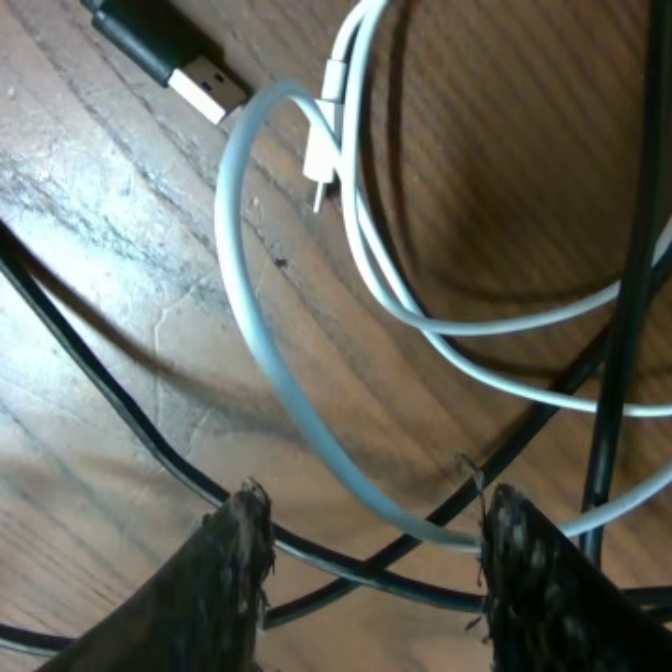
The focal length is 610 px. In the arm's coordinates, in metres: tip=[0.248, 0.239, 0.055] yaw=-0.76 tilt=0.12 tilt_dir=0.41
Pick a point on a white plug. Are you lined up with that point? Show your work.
White plug: at (322, 159)
Spot straight below the gripper: (352, 388)
Offset right in the picture ≈ -0.007 m
Offset up in the picture ≈ 0.058 m
Picture right, in the arm's axes = (cos(yaw), sin(yaw)) = (cos(-0.76), sin(-0.76)) = (0.725, -0.689)
Picture up, in the arm's axes = (-sin(yaw), cos(yaw)) = (0.689, 0.725)
Move = offset right · picture right + offset up · picture up = -0.007 · (0.725, -0.689) + 0.058 · (0.689, 0.725) = (0.035, 0.047) m
New position = tip + move = (0.248, 0.239) + (0.035, 0.047) = (0.283, 0.286) m
Distance to move = √(0.035² + 0.047²) = 0.059 m
Lined up (within 0.02 m)? 0.059 ≥ 0.02, so no
